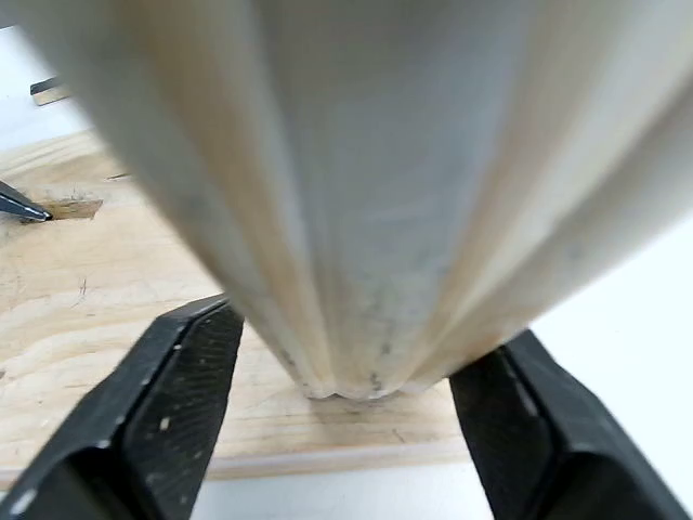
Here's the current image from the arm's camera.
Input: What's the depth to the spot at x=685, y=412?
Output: Looks like 10.4 cm.
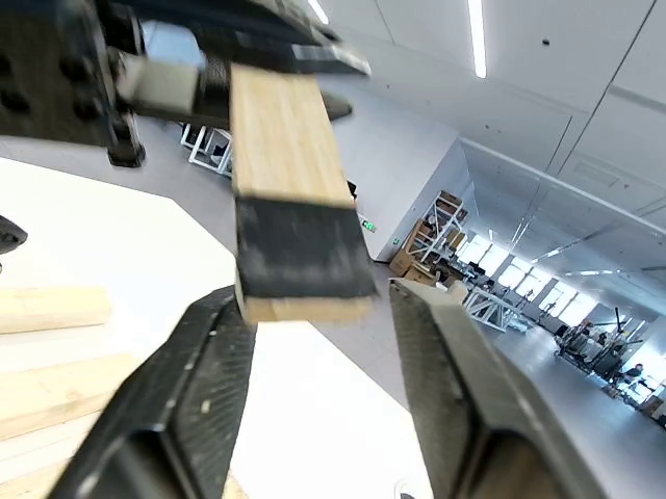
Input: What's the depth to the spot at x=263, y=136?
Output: Looks like 9.1 cm.
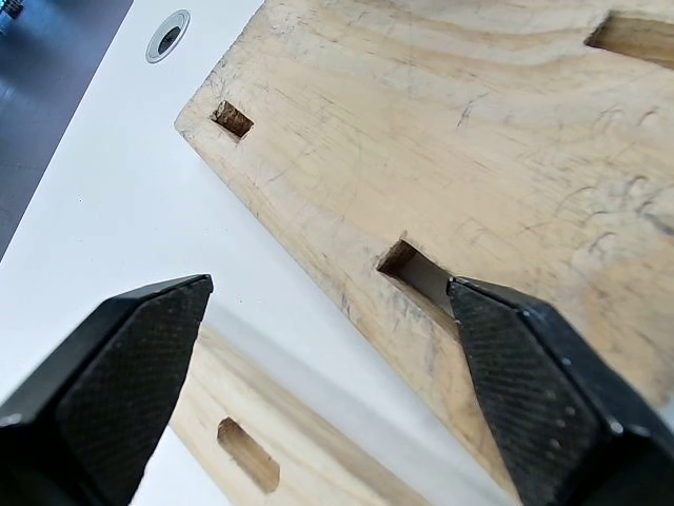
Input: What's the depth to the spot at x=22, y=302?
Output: Looks like 28.4 cm.
